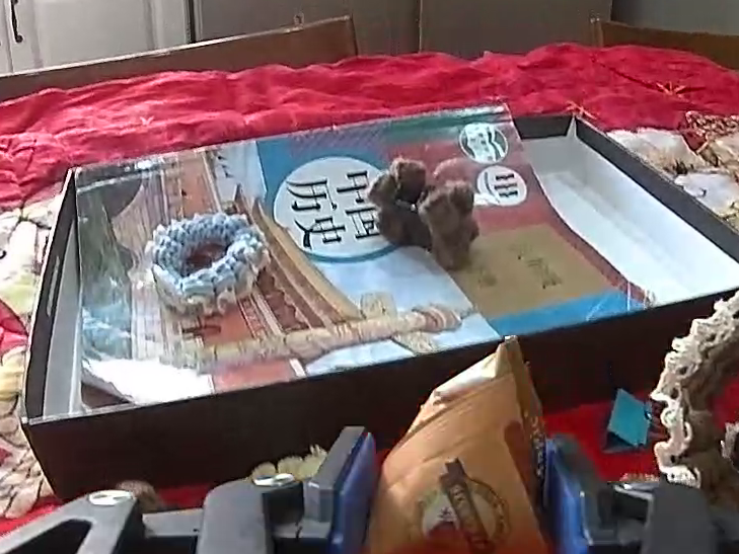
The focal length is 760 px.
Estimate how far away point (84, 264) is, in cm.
34.9
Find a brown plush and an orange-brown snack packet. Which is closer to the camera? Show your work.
Brown plush: pixel (423, 214), depth ≈ 35.1 cm
Orange-brown snack packet: pixel (451, 516), depth ≈ 12.9 cm
Compare the depths: 12.9 < 35.1
Closer to the camera: orange-brown snack packet
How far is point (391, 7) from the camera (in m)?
1.454
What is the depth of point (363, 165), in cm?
42.1
